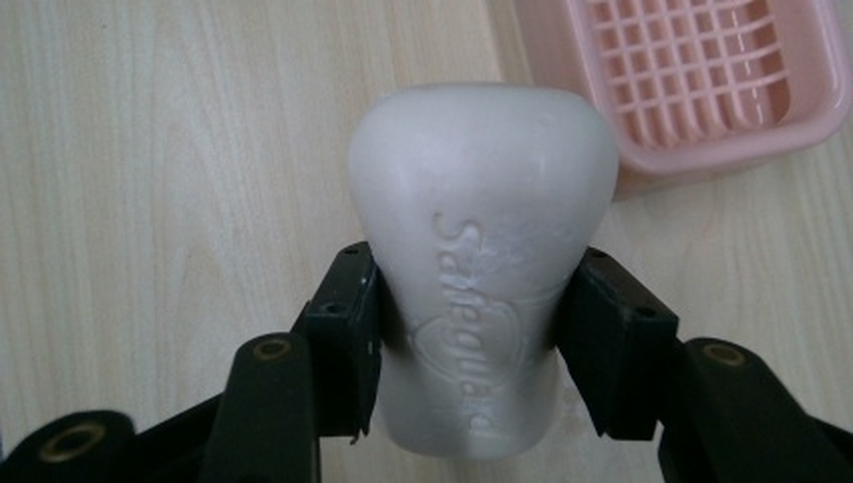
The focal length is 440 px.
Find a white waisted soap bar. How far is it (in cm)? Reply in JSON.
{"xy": [483, 157], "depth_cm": 7.0}
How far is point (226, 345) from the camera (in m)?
0.15
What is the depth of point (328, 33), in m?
0.16
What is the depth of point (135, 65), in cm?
15.3
